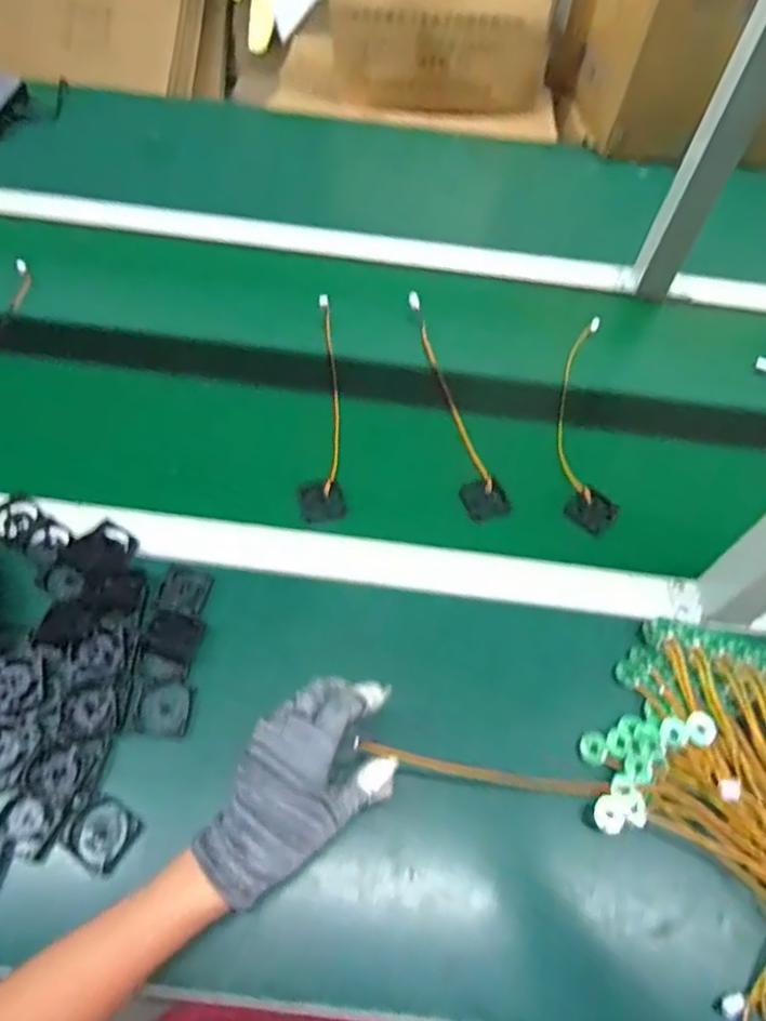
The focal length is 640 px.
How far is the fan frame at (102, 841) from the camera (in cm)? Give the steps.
Edge pixels: (126, 806), (80, 864)
Real size ≈ 5.2 cm
Size in the image = √((126 − 80)² + (864 − 806)²) = 74 px
Distance from the camera = focal length × real size / size in the image = 640 × 5.2 / 74 = 45.0 cm
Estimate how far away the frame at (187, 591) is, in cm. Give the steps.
Edge pixels: (159, 585), (209, 596)
Real size ≈ 4.4 cm
Size in the image = √((209 − 159)² + (596 − 585)²) = 51 px
Distance from the camera = focal length × real size / size in the image = 640 × 4.4 / 51 = 55.2 cm
